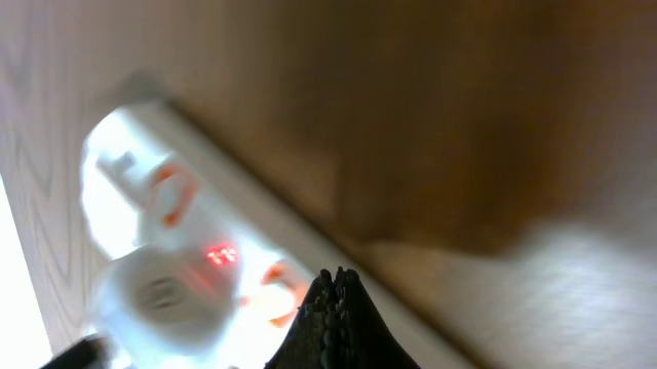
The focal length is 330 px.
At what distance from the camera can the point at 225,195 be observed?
0.116 meters

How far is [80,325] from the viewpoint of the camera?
0.392 m

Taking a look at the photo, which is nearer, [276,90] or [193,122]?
[276,90]

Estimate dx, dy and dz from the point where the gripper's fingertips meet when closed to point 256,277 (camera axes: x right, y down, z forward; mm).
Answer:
(-22, -4, 14)

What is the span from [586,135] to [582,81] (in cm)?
1.2

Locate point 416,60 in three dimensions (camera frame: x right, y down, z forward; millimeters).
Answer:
(23, -31, 83)

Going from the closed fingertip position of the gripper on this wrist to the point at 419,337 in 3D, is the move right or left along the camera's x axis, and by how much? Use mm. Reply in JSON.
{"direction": "right", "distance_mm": 31}

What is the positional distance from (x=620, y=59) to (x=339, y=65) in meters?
0.062

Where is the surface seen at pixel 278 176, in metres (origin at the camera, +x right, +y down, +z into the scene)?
(-0.017, -0.002, 0.123)

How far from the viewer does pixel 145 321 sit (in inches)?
3.59

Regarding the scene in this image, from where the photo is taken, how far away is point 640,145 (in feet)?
0.219

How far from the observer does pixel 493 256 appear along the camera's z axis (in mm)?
91

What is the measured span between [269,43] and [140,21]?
0.068 meters

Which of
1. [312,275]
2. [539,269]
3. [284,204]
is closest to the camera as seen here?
[539,269]

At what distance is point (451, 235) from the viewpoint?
0.312ft

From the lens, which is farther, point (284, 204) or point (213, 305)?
point (284, 204)

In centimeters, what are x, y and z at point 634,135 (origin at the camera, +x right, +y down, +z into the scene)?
(6.2, -1.0, 6.7)

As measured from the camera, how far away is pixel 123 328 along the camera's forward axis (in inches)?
3.62

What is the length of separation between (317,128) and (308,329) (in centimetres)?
6.1

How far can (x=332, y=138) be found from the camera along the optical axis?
105mm

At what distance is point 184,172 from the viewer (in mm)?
118

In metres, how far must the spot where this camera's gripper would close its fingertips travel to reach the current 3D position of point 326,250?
0.026

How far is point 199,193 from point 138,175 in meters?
0.028

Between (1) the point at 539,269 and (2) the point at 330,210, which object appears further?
(2) the point at 330,210

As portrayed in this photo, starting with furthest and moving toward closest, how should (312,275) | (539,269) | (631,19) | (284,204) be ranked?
(284,204)
(312,275)
(539,269)
(631,19)

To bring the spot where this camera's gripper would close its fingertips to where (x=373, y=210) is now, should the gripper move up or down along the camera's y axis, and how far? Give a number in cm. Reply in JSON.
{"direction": "up", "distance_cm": 2.6}
